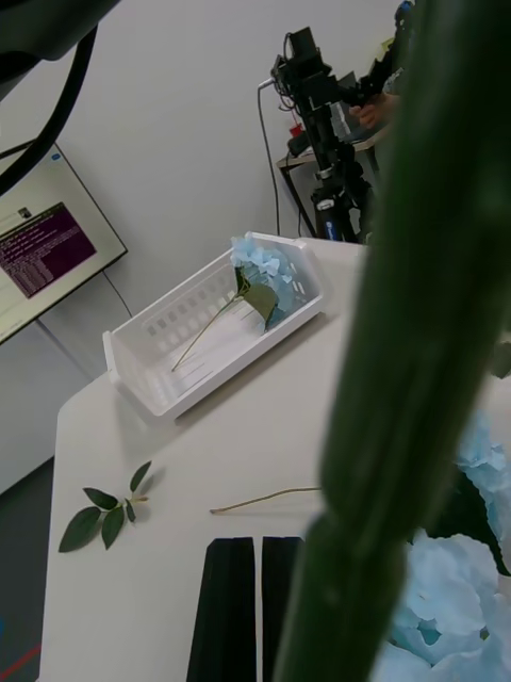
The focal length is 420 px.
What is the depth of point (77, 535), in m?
0.555
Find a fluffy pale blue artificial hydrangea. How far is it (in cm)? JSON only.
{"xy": [274, 269], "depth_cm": 71.3}
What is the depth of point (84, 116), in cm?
191.6
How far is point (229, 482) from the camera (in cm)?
50.1
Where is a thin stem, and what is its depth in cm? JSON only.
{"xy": [290, 491], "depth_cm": 44.3}
